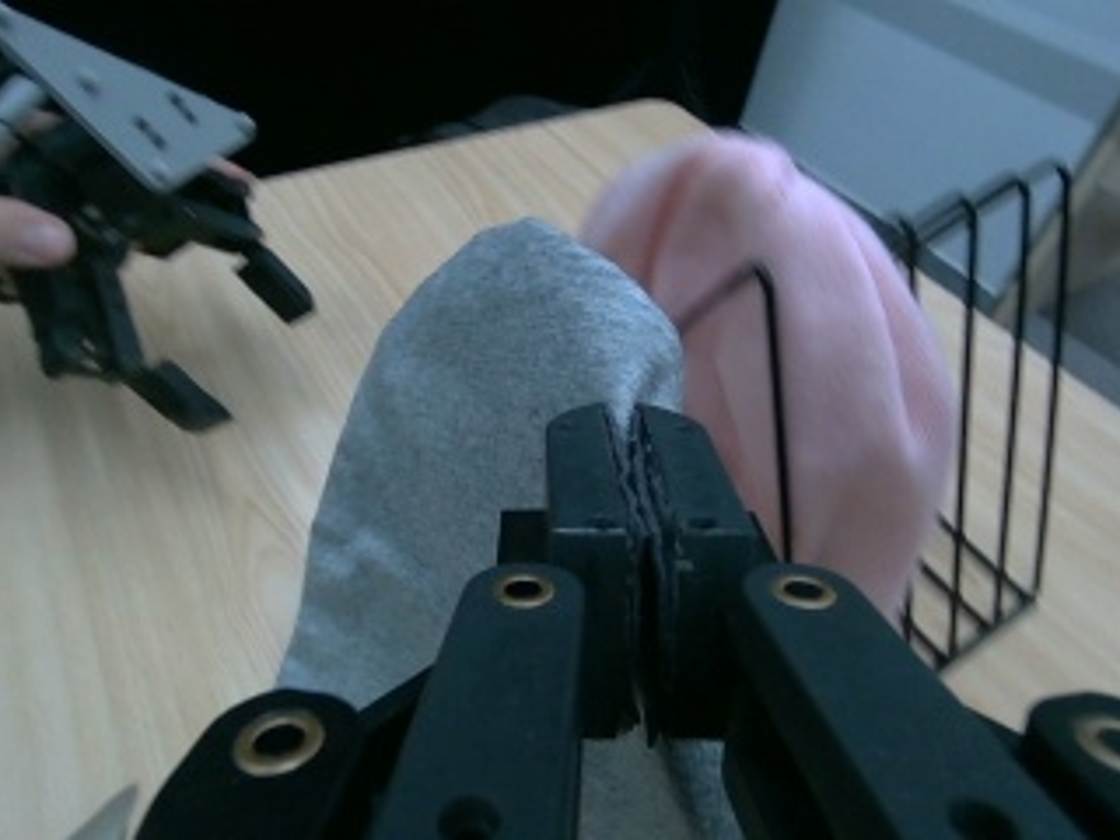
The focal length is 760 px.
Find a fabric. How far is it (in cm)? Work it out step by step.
Pixel: (712, 211)
Endpoints: (669, 150), (923, 539)
Size in the image = √((923 - 669)² + (539 - 150)²) = 465 px
True size ≈ 14.6 cm
Depth = focal length × true size / size in the image = 760 × 14.6 / 465 = 23.9 cm
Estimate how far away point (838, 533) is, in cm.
24.5
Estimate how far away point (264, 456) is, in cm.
38.1
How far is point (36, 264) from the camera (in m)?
0.284
